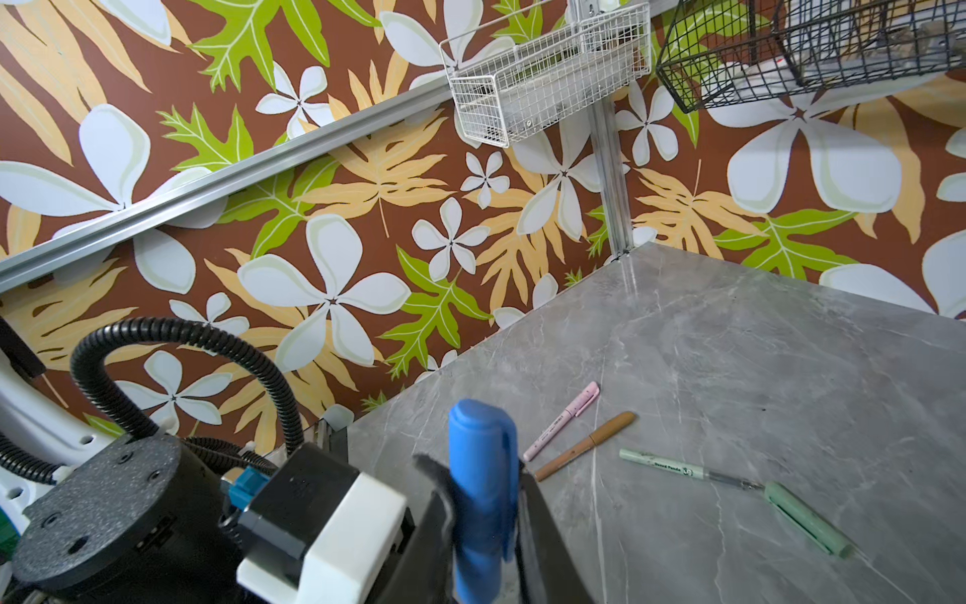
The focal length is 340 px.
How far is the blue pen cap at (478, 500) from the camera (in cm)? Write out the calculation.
Real size ≈ 1.5 cm
Edges: (455, 501), (517, 500)
Apparent size = √((517 - 455)² + (501 - 500)²) = 62 px
Distance = focal length · real size / apparent size = 340 · 1.5 / 62 = 8.2 cm
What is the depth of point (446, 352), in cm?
71.3
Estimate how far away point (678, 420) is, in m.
0.394
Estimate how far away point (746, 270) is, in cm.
55.2
